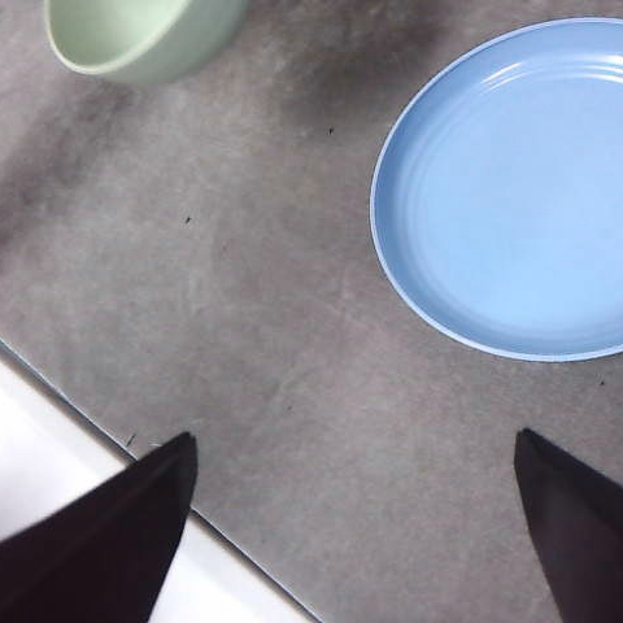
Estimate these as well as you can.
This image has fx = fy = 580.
For this image, determine the depth of the blue plate at x=566, y=188.
A. 0.331 meters
B. 0.650 meters
A. 0.331 meters
What is the current distance between the fingertips and the green bowl at x=113, y=26?
A. 0.556 meters
B. 0.317 meters
B. 0.317 meters
Could you tell me how far to the left or right the blue plate at x=566, y=188 is from the fingers?
A. right: 0.118 meters
B. left: 0.118 meters
A. right: 0.118 meters
Looking through the gripper camera, what's the vertical distance between the gripper's aim line and the blue plate at x=566, y=188?
up: 0.016 meters
